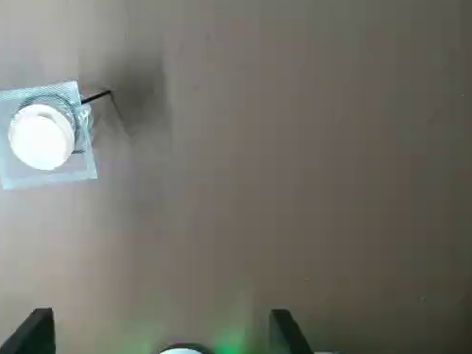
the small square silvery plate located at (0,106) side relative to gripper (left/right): left
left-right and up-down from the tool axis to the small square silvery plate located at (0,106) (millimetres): left: 225 / up: 119
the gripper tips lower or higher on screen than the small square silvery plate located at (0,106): lower
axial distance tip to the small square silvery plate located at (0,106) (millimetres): 316
